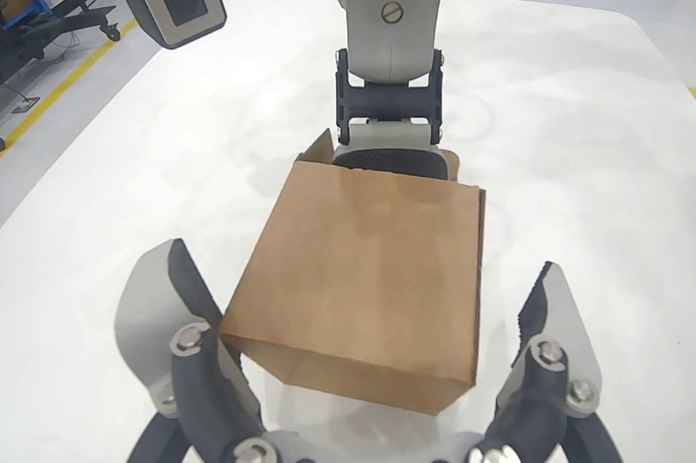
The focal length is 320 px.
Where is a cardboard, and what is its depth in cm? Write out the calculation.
Position in the image: (356, 296)
Endpoints: (256, 245), (478, 292)
Apparent size = sqrt((478 - 256)^2 + (292 - 245)^2) = 227 px
Physical size ≈ 7.7 cm
Depth = focal length * physical size / apparent size = 320 * 7.7 / 227 = 10.9 cm
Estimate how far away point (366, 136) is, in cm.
15.0
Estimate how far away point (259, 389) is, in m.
0.165
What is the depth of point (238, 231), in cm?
22.2
